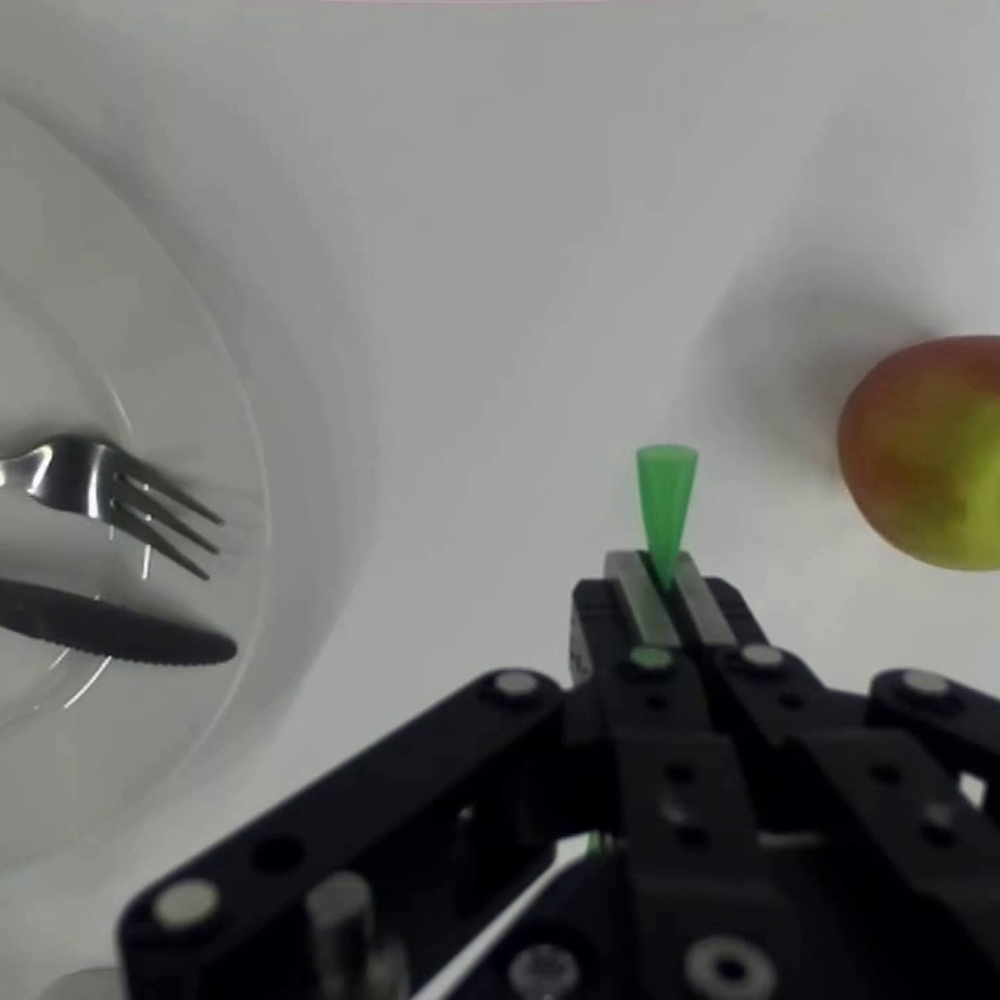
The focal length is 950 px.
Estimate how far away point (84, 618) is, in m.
0.267
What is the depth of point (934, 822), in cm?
8.8
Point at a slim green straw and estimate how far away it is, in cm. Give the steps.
Position in the image: (665, 460)
Edges: (667, 445), (667, 588)
Apparent size = 588 - 445 = 143 px
True size ≈ 2.3 cm
Depth = focal length · true size / apparent size = 950 · 2.3 / 143 = 15.3 cm
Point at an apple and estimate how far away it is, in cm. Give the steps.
Position in the image: (974, 428)
Edges: (976, 336), (976, 570)
Apparent size = 570 - 336 = 234 px
True size ≈ 6.4 cm
Depth = focal length · true size / apparent size = 950 · 6.4 / 234 = 26.0 cm
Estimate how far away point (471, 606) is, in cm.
31.5
